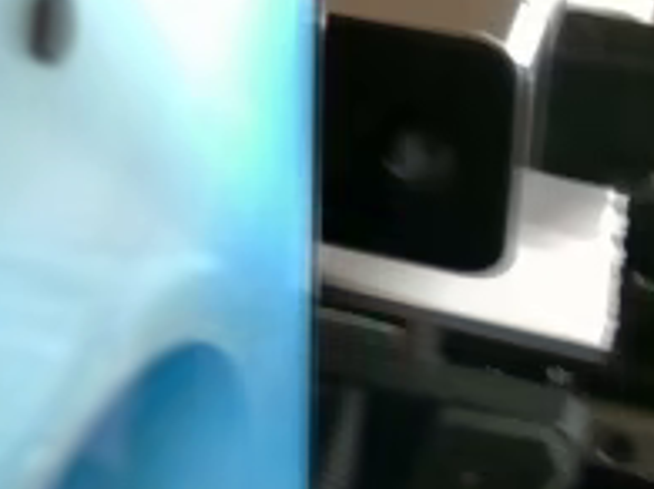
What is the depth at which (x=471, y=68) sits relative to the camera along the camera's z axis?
0.380 ft

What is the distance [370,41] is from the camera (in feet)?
0.378

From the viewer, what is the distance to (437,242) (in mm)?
136

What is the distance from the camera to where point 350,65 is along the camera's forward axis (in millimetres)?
118

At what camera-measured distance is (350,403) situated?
138 mm
